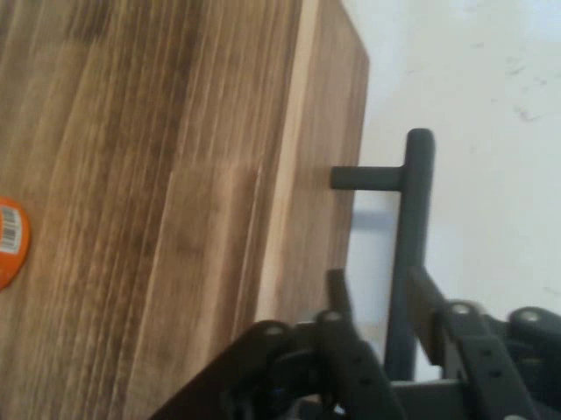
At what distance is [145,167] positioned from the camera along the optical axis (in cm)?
26.3

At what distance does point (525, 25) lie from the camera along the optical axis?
344 millimetres

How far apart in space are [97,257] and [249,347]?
159 millimetres

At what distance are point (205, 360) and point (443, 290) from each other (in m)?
0.164

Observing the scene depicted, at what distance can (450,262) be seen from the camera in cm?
32.6

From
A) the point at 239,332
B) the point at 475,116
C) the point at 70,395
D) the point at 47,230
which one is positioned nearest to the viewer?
the point at 239,332

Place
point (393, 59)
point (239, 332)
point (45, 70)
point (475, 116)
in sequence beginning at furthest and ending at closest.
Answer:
point (393, 59) > point (475, 116) > point (45, 70) > point (239, 332)

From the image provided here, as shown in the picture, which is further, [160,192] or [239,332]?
[160,192]

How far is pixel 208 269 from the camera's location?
0.780 feet

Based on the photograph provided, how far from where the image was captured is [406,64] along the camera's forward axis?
0.369 m

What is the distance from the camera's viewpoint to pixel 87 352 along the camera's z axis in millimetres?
252

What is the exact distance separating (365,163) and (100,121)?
0.173 m

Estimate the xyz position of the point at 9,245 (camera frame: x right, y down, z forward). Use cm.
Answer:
(-13.6, 1.8, 26.8)

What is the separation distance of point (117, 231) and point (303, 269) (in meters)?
0.095

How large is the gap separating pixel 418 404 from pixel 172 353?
0.150m

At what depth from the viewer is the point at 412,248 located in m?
0.266

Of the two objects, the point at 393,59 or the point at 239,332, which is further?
the point at 393,59

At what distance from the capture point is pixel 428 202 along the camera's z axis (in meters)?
0.275

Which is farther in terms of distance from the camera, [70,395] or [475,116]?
[475,116]

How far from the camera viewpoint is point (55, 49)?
31.0cm

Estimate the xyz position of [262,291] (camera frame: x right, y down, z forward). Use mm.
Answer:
(-8, 37, 237)

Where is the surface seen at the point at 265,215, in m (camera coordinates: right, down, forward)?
(-0.007, 0.003, 0.240)

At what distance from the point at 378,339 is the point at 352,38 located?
0.619 ft
